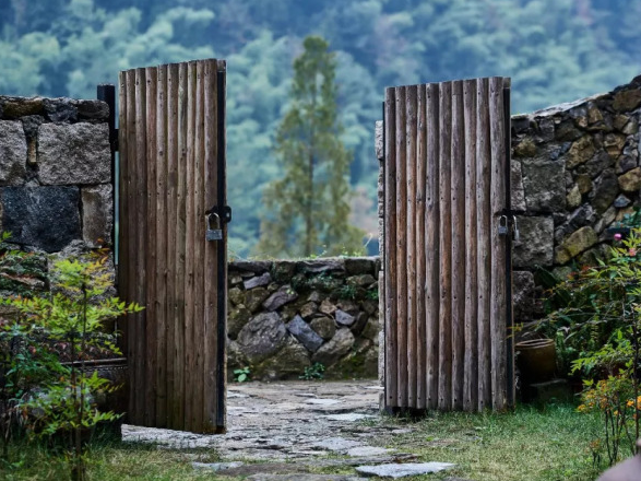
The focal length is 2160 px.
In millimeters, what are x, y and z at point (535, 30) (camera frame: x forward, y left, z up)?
(65480, -6514, 6365)

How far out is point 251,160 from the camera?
53.8 m

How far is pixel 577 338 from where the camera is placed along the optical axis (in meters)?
14.9

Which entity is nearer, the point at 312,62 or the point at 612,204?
the point at 612,204

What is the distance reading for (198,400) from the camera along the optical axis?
12037 mm

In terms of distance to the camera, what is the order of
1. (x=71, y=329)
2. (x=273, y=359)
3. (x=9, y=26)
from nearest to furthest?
(x=71, y=329), (x=273, y=359), (x=9, y=26)

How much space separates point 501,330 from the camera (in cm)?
1374

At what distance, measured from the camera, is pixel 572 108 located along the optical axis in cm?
1568

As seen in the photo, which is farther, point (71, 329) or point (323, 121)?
point (323, 121)

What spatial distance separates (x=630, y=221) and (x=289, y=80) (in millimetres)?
44740

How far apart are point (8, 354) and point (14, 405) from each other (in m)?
0.65

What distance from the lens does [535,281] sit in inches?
617

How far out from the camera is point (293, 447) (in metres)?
11.6

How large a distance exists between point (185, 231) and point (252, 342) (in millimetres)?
7624

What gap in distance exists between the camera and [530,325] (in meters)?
14.3

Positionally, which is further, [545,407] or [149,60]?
[149,60]

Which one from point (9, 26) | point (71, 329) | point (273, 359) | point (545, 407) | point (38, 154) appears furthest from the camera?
point (9, 26)

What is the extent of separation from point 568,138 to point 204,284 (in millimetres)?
4520

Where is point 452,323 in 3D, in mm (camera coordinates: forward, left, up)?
(14053, -858, -536)

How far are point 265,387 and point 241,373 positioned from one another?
1077 mm

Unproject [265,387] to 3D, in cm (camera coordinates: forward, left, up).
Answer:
(1861, 47, -126)

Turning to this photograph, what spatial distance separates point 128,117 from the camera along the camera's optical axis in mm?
12515

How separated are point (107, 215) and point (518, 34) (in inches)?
2124
